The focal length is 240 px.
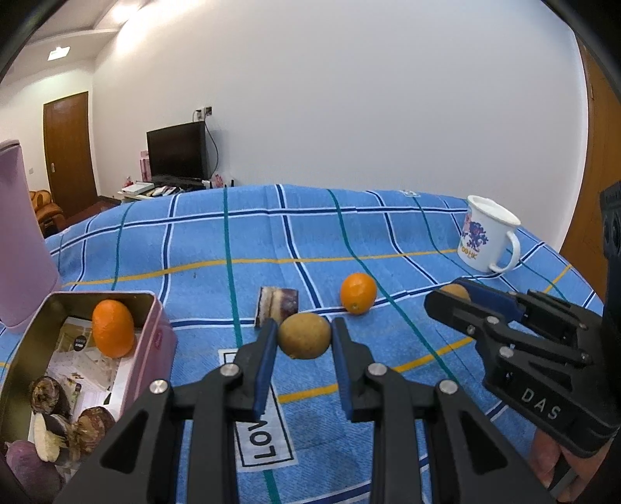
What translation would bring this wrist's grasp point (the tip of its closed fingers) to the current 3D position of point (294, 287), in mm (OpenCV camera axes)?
(-10, -12, 110)

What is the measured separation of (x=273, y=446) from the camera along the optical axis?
11.2 centimetres

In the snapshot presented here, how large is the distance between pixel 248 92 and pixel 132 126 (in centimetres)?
166.1

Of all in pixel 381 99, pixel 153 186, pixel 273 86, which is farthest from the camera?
pixel 153 186

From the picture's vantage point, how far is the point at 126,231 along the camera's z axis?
0.251 metres

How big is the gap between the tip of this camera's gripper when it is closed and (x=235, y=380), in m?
0.063

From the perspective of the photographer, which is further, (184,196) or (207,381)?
(184,196)

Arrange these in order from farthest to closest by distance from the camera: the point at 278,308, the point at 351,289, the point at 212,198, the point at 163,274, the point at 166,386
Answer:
1. the point at 212,198
2. the point at 163,274
3. the point at 351,289
4. the point at 278,308
5. the point at 166,386

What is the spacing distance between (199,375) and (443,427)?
15.9cm

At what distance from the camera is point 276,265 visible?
0.866 ft

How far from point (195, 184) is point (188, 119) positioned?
597 mm

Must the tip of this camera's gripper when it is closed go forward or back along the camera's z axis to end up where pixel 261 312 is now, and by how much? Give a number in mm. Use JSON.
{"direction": "forward", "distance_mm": 49}

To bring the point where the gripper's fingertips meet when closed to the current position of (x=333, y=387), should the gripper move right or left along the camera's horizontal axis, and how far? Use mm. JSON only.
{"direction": "right", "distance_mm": 21}

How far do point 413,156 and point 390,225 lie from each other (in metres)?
0.968

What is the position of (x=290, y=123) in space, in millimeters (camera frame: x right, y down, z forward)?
(-82, -836, 1215)

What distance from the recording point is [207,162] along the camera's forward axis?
152.6cm

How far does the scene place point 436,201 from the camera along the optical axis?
0.378 metres

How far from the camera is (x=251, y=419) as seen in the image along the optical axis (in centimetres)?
6.6

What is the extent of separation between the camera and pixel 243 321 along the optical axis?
20.1cm

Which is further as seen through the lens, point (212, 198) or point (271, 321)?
point (212, 198)

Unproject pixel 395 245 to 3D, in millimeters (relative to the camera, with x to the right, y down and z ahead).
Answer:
(134, -29, 329)

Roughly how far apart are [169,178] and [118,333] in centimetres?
195.0

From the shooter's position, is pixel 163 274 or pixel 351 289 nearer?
pixel 351 289

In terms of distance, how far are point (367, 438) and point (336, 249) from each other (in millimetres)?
227

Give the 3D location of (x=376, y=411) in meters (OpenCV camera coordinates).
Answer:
(0.024, 0.048, 0.064)

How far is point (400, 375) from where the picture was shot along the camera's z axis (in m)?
0.072

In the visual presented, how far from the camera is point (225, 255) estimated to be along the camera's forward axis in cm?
26.1
